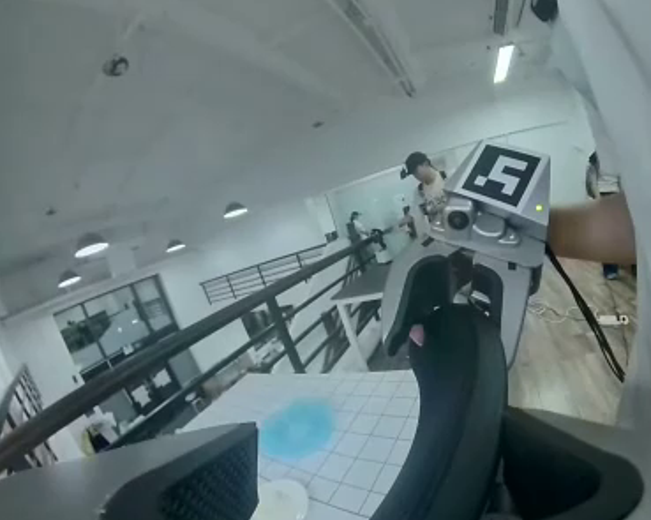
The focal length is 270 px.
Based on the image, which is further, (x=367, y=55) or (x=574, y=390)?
(x=367, y=55)

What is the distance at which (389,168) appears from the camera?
577.6cm

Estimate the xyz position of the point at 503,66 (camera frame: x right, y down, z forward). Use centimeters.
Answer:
(256.8, -307.5, 306.0)

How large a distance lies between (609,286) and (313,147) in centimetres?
617.1

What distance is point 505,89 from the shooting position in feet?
13.809

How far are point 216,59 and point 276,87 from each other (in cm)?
124.8

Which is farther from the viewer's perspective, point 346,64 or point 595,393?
point 346,64

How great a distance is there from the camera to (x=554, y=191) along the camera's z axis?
4.188m

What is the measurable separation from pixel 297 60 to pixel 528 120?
450.8cm

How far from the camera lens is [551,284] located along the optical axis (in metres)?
2.616

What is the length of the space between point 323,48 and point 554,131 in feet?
15.194

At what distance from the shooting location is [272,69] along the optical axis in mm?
3563

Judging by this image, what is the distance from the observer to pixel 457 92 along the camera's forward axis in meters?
4.694

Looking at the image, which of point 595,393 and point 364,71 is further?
point 364,71

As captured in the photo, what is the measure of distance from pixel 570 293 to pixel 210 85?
17.533 feet

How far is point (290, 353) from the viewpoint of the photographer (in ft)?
6.164

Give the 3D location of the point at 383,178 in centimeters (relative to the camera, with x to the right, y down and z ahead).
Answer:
(129.5, -188.2, 592.7)

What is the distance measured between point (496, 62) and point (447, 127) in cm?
202.3

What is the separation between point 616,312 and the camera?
1.534 metres

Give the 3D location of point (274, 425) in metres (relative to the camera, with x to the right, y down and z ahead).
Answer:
(-0.181, 0.530, 0.781)

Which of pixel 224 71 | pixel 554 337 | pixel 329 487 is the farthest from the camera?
pixel 224 71

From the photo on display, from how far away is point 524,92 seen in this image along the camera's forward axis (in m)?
4.039

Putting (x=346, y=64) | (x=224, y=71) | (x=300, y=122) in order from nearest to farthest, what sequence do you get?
1. (x=224, y=71)
2. (x=346, y=64)
3. (x=300, y=122)
